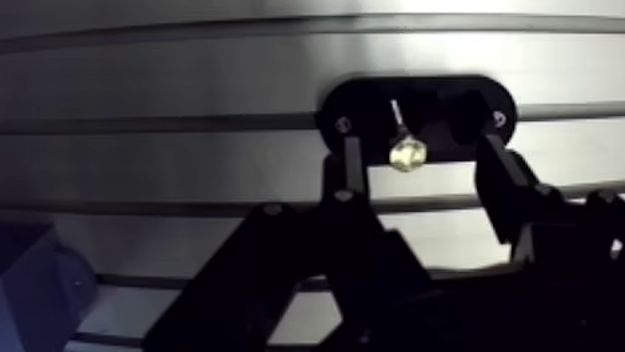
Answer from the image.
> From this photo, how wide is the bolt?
Probably around 0.017m.
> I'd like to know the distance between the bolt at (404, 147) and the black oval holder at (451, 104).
~0.044m
